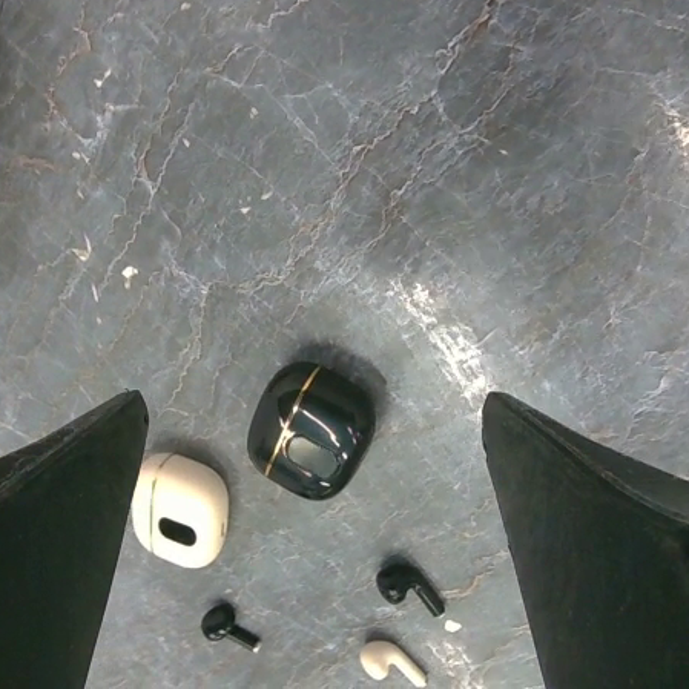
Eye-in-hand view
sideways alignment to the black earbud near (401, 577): Right 4 cm.
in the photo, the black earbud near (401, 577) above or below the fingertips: Below.
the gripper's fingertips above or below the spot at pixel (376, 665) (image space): Above.
